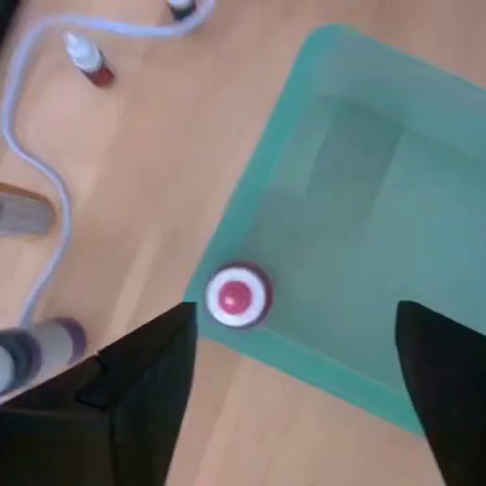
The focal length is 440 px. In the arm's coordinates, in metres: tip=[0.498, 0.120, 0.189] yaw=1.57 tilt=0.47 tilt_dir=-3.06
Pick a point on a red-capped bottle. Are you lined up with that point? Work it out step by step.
Red-capped bottle: pixel (236, 296)
Spot straight below the gripper: (287, 310)
Error right in the image ≈ -0.024 m
Error up in the image ≈ 0.008 m
Image right, in the arm's axes = (cos(yaw), sin(yaw)) = (cos(1.57), sin(1.57)) = (0.001, 1.000)
Image up, in the arm's axes = (-sin(yaw), cos(yaw)) = (-1.000, 0.001)
Move = error right × image right + error up × image up = -0.024 × (0.001, 1.000) + 0.008 × (-1.000, 0.001) = (-0.008, -0.024) m
New position = tip + move = (0.498, 0.120) + (-0.008, -0.024) = (0.490, 0.096) m
Distance to move = √((-0.008)² + (-0.024)²) = 0.025 m
Lined up (within 0.02 m)? 0.025 ≥ 0.02, so no
